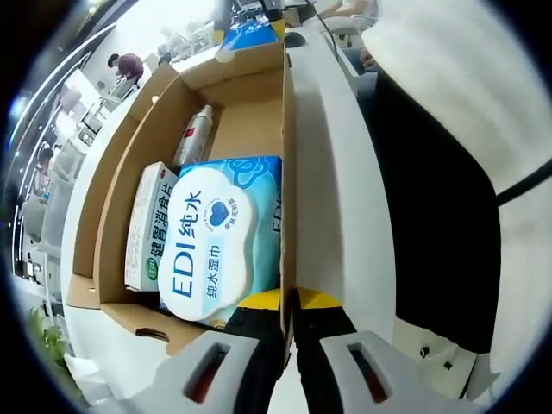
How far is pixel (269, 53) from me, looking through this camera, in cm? 16.1 centimeters
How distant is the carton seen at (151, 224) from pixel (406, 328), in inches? 9.9 inches
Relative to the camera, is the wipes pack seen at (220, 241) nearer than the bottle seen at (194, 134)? Yes
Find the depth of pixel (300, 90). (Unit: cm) 23.3 centimeters
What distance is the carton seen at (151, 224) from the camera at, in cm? 12.6 centimeters
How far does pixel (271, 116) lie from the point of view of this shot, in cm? 21.8 centimeters
